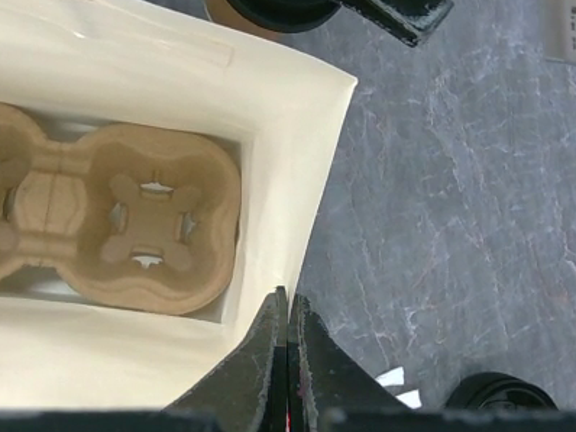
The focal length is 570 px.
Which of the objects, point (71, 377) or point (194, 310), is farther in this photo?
point (194, 310)

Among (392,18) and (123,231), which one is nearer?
(392,18)

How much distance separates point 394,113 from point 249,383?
0.393 metres

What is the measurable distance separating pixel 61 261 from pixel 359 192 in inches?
9.04

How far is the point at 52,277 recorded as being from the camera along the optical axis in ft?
1.082

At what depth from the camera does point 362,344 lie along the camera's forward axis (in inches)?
17.76

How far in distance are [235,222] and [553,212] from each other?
32.8cm

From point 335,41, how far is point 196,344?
25.4cm

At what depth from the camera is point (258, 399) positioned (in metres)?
0.081

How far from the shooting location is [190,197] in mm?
341

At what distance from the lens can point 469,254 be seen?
48.3 cm

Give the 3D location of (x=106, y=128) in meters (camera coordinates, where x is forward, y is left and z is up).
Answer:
(0.321, 0.102, 0.049)

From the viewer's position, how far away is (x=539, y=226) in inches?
19.94

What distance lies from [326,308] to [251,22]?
22.0 cm

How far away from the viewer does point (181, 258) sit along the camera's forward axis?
1.108 ft

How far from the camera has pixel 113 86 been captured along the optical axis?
27.8 centimetres

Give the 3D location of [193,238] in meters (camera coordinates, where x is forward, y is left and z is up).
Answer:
(0.340, 0.057, -0.014)

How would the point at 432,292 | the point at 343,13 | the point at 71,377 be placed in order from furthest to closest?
1. the point at 432,292
2. the point at 343,13
3. the point at 71,377

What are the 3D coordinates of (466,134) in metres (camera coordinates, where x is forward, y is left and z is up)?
(0.479, -0.152, 0.069)

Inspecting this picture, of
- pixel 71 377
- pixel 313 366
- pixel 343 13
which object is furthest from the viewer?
pixel 343 13

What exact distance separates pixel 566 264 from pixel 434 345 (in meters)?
0.156

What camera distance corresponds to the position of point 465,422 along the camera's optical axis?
0.034 meters

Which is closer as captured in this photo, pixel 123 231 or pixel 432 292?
pixel 123 231
